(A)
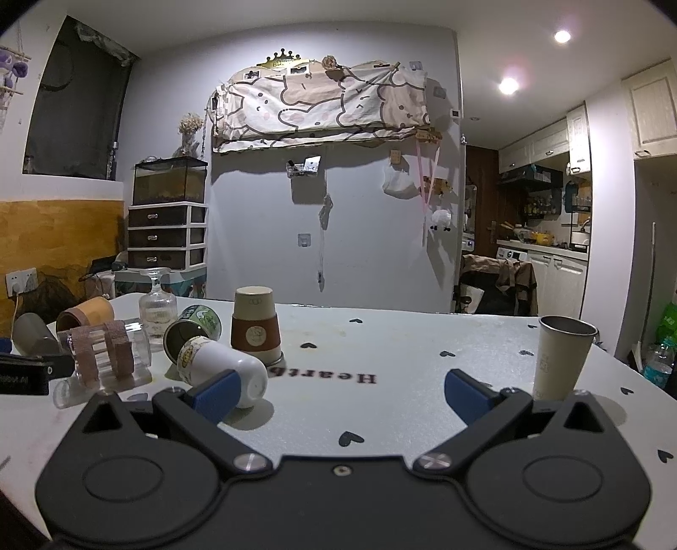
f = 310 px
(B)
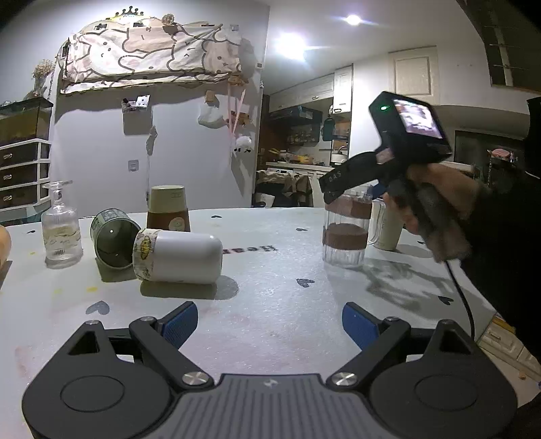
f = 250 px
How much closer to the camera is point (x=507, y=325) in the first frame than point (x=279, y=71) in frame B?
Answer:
64.4 inches.
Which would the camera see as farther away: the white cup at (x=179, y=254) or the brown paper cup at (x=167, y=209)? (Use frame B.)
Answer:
The brown paper cup.
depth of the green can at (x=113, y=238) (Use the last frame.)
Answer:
11.7 inches.
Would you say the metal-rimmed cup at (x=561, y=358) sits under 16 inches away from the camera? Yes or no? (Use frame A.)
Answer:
Yes.
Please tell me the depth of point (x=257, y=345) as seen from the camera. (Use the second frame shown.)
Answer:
8.0 inches.
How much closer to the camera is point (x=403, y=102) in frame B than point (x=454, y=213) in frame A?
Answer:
41.6 inches.
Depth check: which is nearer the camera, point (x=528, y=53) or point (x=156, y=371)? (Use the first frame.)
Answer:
Point (x=156, y=371).
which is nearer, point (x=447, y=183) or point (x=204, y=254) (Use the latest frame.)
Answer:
Point (x=447, y=183).
